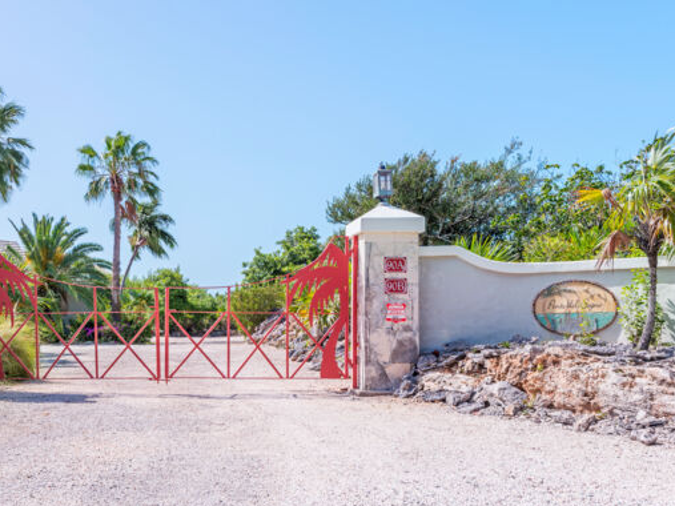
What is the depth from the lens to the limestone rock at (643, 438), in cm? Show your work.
Opposite edges: (630, 437), (657, 437)
True size across the view ~ 27.4 cm
Apparent size = 657 - 630 = 27 px
Focal length ~ 500 px
Depth = focal length * true size / apparent size = 500 * 27.4 / 27 = 507.4 cm
